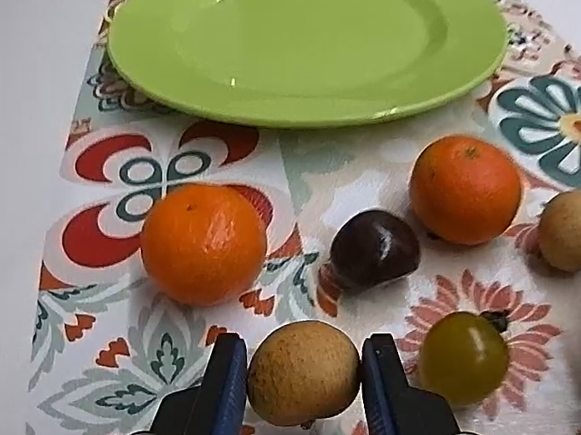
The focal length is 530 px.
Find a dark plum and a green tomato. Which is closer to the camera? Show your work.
Dark plum: pixel (374, 248), depth ≈ 16.2 cm
Green tomato: pixel (464, 357), depth ≈ 13.2 cm
Compare the depths: 13.2 < 16.2
Closer to the camera: green tomato
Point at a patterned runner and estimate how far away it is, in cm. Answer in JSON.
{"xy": [173, 370], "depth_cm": 15.6}
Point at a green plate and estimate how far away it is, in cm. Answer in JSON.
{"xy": [173, 46], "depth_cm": 26.4}
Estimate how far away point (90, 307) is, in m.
0.171
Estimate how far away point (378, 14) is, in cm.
29.3
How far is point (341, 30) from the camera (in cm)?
28.1
